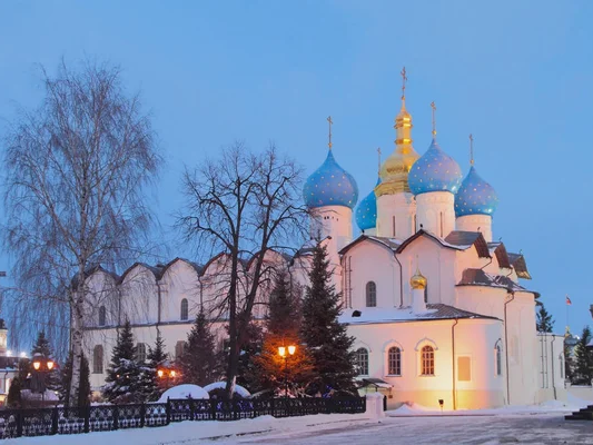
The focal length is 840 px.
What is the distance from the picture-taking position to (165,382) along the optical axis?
3698 cm

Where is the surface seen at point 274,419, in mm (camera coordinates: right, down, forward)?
(-566, 5029, 21436)

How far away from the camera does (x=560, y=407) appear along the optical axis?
37257 mm

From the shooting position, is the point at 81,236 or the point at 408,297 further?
the point at 408,297

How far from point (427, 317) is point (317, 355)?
29.3 feet

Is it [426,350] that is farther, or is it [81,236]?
[426,350]

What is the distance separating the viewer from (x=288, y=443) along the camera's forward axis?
56.2 ft

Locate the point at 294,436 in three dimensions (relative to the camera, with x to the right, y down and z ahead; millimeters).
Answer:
(-51, 4909, 19297)

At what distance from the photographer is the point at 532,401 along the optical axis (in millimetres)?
38192

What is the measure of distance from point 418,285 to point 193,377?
10428 mm

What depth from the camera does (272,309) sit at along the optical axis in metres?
27.3

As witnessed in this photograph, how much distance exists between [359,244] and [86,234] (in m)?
21.9

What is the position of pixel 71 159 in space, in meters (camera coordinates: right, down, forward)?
(-4.91, -1.37, 18.39)

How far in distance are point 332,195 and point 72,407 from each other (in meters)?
26.6

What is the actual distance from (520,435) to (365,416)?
767 centimetres

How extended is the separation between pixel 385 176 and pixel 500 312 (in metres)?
10.4

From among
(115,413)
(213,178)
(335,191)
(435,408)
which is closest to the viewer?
(115,413)

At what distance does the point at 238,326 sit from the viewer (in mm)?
24979

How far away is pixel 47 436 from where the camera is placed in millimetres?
14658

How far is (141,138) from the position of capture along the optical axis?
19176 millimetres

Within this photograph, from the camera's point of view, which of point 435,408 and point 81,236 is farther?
point 435,408

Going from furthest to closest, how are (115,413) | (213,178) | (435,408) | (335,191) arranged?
(335,191) > (435,408) > (213,178) > (115,413)

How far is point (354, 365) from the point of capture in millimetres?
29335
